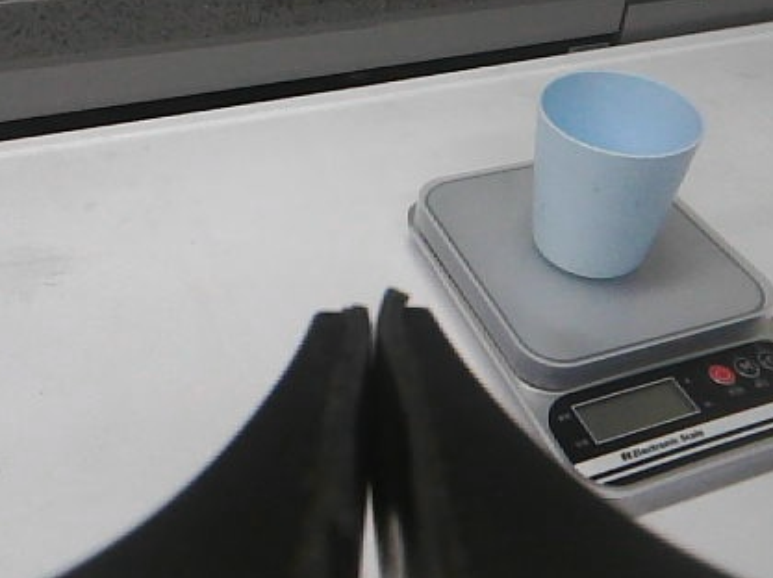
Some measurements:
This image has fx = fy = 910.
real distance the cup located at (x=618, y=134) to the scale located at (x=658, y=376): 121 millimetres.
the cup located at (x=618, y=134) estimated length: 101 millimetres.
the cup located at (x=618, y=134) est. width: 65 millimetres.
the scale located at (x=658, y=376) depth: 419 millimetres.
